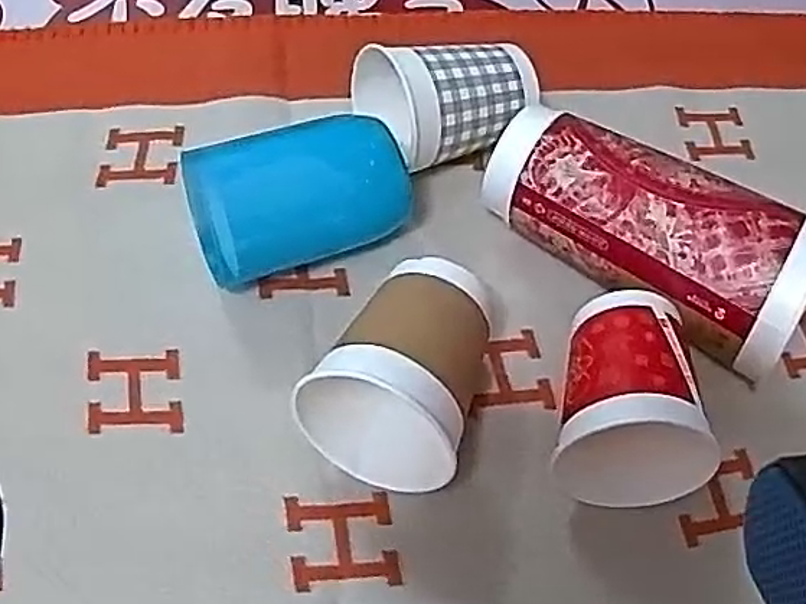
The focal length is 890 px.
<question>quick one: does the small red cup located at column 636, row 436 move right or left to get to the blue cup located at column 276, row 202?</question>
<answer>left</answer>
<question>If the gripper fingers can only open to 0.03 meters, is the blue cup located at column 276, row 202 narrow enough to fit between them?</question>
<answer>no</answer>
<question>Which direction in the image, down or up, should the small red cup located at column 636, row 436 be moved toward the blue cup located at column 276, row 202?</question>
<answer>up</answer>
